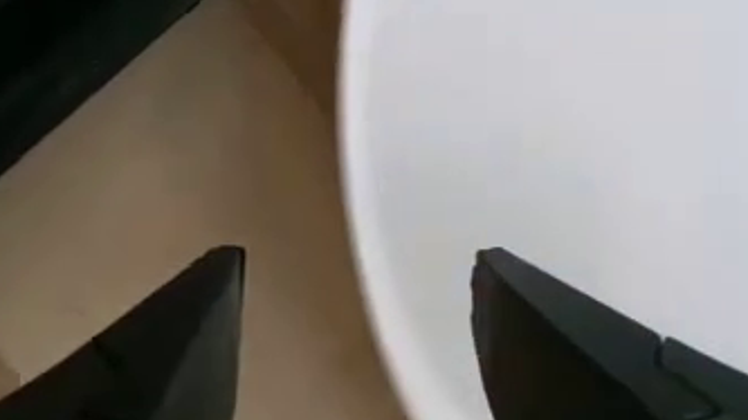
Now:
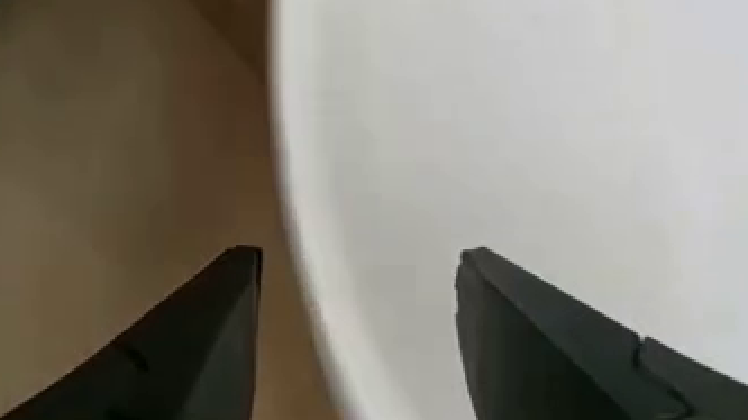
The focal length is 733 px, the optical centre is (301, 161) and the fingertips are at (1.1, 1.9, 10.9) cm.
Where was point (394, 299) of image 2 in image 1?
[427, 282]
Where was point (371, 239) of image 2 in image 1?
[407, 231]
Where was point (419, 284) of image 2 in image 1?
[447, 272]
